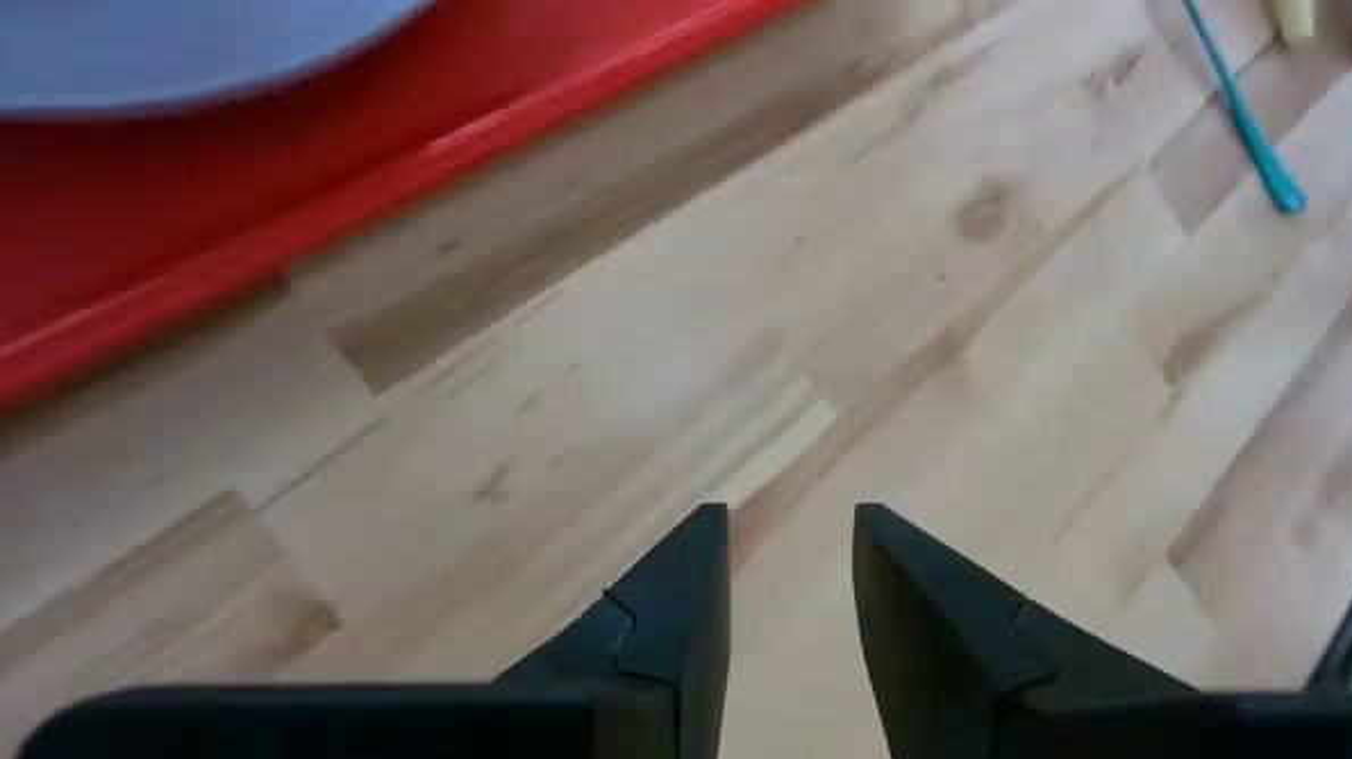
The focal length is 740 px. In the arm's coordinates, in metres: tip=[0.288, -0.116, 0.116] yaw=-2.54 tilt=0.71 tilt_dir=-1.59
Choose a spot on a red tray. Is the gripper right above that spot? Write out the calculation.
Red tray: at (160, 207)
Spot straight below the gripper: (588, 557)
Offset right in the picture ≈ -0.114 m
Offset up in the picture ≈ 0.085 m
Picture right, in the arm's axes = (cos(yaw), sin(yaw)) = (cos(-2.54), sin(-2.54)) = (-0.824, -0.566)
Picture up, in the arm's axes = (-sin(yaw), cos(yaw)) = (0.566, -0.824)
Move = offset right × picture right + offset up × picture up = -0.114 × (-0.824, -0.566) + 0.085 × (0.566, -0.824) = (0.142, -0.006) m
Target = tip + move = (0.288, -0.116) + (0.142, -0.006) = (0.430, -0.122) m
Length of the move = √(0.142² + (-0.006)²) = 0.142 m
Lined up (within 0.02 m)? 0.142 ≥ 0.02, so no
